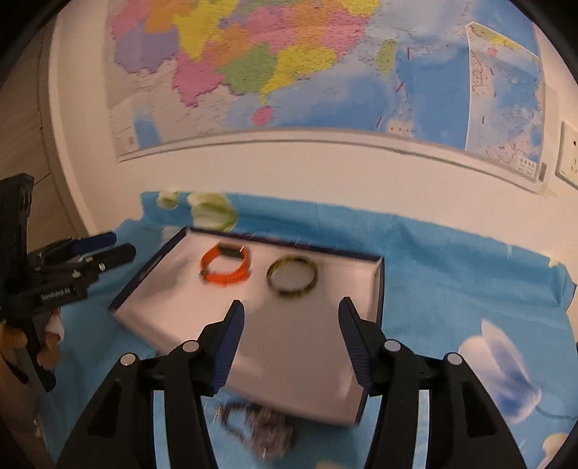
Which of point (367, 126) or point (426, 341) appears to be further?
point (367, 126)

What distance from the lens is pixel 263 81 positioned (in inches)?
9.33

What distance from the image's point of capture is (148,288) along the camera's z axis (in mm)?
262

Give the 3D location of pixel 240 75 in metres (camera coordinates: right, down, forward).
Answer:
(-0.071, -0.248, 0.240)

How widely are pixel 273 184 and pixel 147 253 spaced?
0.820 feet

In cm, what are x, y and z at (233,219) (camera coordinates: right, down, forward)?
(-10.2, -5.3, 38.3)

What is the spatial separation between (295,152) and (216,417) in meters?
0.329

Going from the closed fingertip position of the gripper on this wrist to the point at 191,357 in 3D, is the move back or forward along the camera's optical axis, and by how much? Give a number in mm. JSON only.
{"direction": "back", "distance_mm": 63}

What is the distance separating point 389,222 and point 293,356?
21.1 cm

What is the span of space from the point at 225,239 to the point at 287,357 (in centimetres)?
19.2

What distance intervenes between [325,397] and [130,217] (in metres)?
0.780

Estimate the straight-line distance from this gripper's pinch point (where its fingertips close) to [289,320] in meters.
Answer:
0.100

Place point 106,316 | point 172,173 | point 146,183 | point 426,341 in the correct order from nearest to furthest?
point 426,341
point 106,316
point 172,173
point 146,183

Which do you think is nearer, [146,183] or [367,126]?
[367,126]

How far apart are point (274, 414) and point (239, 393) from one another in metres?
0.033

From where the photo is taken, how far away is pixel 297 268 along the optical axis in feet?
0.913

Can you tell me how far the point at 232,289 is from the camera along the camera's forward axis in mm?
260

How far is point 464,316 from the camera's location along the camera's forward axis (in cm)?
19.2

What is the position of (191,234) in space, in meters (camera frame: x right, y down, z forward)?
(-0.161, -0.025, 0.334)

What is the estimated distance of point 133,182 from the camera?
1.621 ft

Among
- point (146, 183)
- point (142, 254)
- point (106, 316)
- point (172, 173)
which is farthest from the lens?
point (146, 183)

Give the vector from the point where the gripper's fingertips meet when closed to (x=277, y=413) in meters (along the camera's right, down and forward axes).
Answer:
(-0.011, 0.094, 0.011)

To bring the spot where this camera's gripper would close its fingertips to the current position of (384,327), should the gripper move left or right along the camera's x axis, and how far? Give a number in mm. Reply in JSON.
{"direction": "right", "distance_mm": 96}

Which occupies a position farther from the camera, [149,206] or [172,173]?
[149,206]

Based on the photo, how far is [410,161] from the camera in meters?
0.236

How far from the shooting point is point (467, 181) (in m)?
0.211

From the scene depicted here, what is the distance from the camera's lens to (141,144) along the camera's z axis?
1.295ft
